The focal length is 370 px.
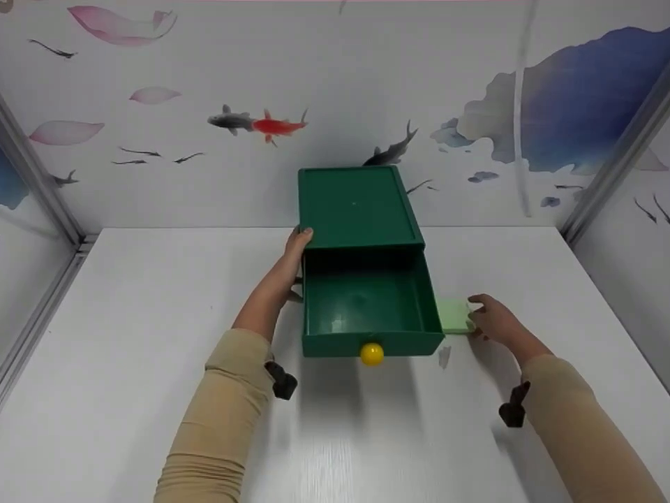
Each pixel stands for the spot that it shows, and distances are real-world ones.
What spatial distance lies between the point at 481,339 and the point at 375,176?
0.365 meters

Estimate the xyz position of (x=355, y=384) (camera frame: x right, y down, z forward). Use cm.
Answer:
(3.4, 22.6, 63.3)

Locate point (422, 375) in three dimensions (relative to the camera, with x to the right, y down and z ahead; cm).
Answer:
(15.1, 21.5, 65.1)

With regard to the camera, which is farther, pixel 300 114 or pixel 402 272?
pixel 300 114

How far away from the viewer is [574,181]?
2.773ft

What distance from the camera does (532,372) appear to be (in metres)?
0.513

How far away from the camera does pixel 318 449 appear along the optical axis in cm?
56.2

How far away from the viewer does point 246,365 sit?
431mm

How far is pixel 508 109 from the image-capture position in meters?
0.725

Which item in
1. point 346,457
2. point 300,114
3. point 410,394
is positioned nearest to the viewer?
point 346,457

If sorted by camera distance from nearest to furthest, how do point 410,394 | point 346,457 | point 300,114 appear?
point 346,457, point 410,394, point 300,114

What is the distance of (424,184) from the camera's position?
2.740 ft

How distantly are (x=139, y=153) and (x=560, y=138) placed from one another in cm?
85.6

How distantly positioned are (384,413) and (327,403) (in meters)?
0.093

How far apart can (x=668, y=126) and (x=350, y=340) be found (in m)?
0.733

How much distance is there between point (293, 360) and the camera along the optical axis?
2.144 feet

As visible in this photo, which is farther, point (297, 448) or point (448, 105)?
point (448, 105)

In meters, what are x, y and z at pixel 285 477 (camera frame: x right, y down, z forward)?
(-0.071, 0.326, 0.535)

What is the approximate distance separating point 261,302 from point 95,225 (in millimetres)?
617

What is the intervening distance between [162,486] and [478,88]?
76.2cm

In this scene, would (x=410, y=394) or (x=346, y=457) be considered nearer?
(x=346, y=457)

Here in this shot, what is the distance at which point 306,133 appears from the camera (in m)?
0.741

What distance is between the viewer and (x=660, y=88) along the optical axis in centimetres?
69.3
